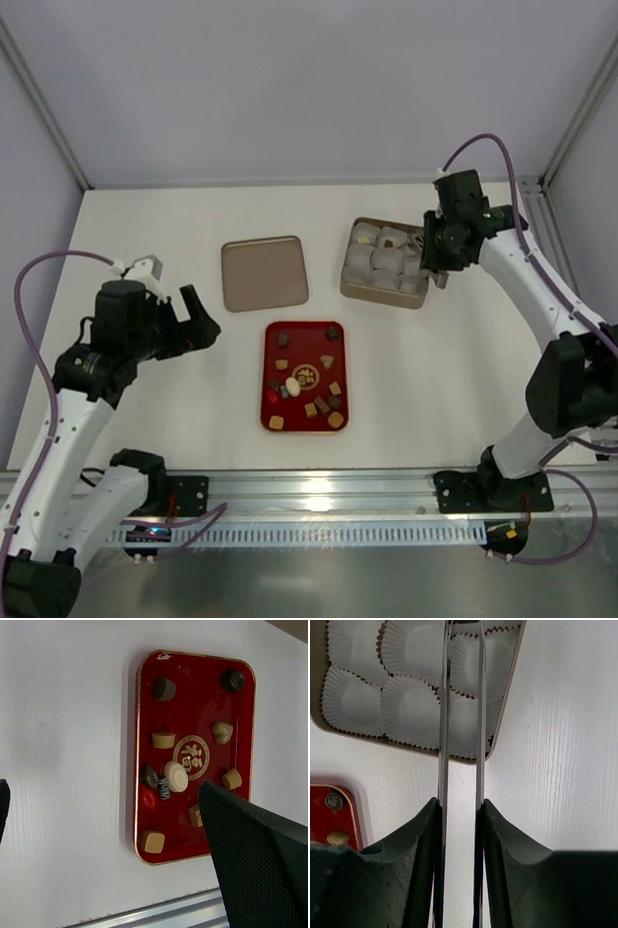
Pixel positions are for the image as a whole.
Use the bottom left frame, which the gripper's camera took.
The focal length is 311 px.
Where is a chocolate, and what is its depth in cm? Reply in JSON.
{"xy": [176, 775], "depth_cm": 35.8}
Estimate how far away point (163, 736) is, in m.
0.339
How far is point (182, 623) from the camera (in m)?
0.361
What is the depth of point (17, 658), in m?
0.291
